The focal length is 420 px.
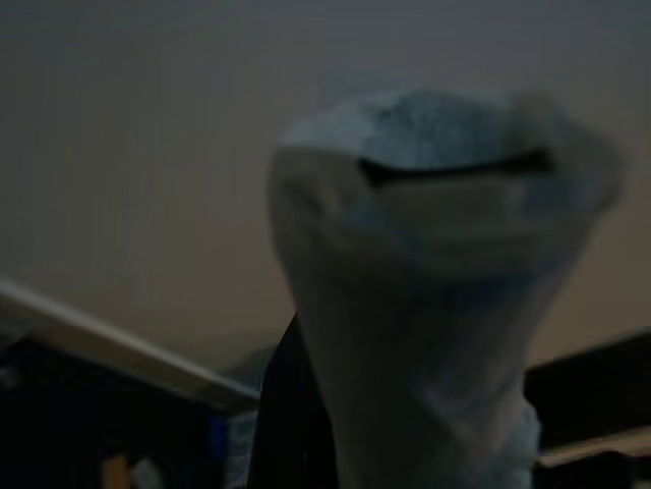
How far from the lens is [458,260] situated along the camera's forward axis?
0.110 m
